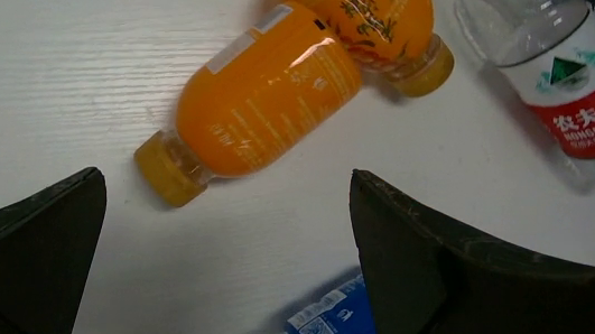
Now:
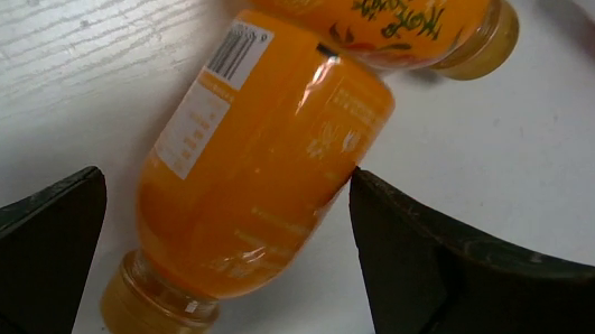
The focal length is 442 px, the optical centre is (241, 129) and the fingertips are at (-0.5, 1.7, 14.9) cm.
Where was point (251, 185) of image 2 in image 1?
[251, 84]
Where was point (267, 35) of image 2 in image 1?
[289, 9]
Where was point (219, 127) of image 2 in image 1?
[244, 51]
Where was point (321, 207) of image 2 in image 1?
[293, 126]
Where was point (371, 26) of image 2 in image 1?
[351, 22]
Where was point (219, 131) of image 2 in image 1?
[243, 53]
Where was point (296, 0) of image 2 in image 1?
out of view
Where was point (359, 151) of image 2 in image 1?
[326, 98]
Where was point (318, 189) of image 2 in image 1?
[293, 106]
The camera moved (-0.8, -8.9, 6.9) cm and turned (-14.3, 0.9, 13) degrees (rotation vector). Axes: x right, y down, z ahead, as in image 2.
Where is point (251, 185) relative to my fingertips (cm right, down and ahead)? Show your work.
Match in image 1: (251, 84)
Lens distortion: small
Without the rotation = (251, 84) rotated by (14.3, -0.9, -13) degrees = (220, -32)
Shift in y = -32 - 185 = -217 px
Pixels from centre = -32 - 129 = -161 px
Depth = (focal length × move down - pixels from centre × move ahead) / shift = (442 × (-8.9) - (-161) × 6.9) / (-217) = (-3933.8 - (-1110.9)) / (-217) = -2822.9 / (-217) = 13.0 cm
Right of the camera = (x - centre x) × depth / focal length = (251 - 241) × 13.0 / 442 = 0.3 cm
Down from the camera = (y - centre y) × depth / focal length = (185 - 129) × 13.0 / 442 = 1.6 cm
From the fingertips = (right, down, depth) - fingertips = (0.3, 1.6, 13.0) - (-0.5, 1.7, 14.9) = (0.8, -0.1, -1.9) cm
If I closed now, would that point be between the fingertips? maybe
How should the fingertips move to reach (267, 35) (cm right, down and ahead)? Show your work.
Match in image 1: (289, 9)
Lens distortion: small
Without the rotation = (289, 9) rotated by (14.3, -0.9, -13) degrees = (242, -128)
Shift in y = -128 - 35 = -163 px
Pixels from centre = -128 - 129 = -257 px
Depth = (focal length × move down - pixels from centre × move ahead) / shift = (442 × (-8.9) - (-257) × 6.9) / (-163) = (-3933.8 - (-1773.3)) / (-163) = -2160.5 / (-163) = 13.3 cm
Right of the camera = (x - centre x) × depth / focal length = (267 - 241) × 13.3 / 442 = 0.8 cm
Down from the camera = (y - centre y) × depth / focal length = (35 - 129) × 13.3 / 442 = -2.8 cm
From the fingertips = (right, down, depth) - fingertips = (0.8, -2.8, 13.3) - (-0.5, 1.7, 14.9) = (1.3, -4.5, -1.6) cm
If I closed now, would that point be between the fingertips? no
